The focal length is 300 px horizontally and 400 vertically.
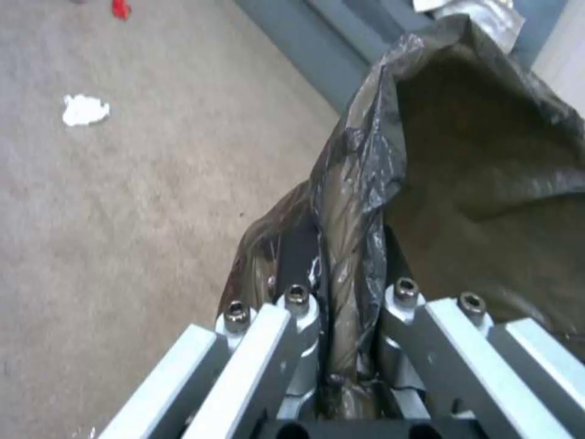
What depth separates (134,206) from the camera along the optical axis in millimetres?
543

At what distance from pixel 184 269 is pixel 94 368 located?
0.564 feet

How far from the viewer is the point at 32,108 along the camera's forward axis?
22.52 inches

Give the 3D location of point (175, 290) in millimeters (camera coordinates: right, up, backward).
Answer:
(-194, -82, -492)

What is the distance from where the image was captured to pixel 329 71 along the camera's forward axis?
1000mm

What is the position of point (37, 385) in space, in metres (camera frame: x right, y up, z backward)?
(-0.305, -0.144, -0.353)

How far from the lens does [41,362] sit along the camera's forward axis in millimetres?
367

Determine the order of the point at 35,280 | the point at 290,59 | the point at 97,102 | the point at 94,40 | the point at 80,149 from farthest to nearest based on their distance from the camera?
the point at 290,59 > the point at 94,40 > the point at 97,102 > the point at 80,149 > the point at 35,280

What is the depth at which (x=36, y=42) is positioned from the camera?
0.677m

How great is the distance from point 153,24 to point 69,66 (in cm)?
31.0

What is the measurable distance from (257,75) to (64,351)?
779 mm

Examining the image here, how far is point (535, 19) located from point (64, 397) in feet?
5.056

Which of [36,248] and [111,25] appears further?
[111,25]

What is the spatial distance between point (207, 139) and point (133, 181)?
7.76 inches

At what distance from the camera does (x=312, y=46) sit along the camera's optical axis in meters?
1.017

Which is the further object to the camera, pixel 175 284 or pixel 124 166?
pixel 124 166

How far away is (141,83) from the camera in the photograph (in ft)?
2.413

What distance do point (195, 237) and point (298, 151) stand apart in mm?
371

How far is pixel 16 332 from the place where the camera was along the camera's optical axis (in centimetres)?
37.5

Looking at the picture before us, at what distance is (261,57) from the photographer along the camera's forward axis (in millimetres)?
1047

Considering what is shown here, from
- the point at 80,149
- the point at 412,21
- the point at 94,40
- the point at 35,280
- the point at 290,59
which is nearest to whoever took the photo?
the point at 35,280

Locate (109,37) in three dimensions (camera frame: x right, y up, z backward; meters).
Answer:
(-0.492, 0.373, -0.789)

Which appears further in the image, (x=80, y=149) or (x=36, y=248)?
(x=80, y=149)
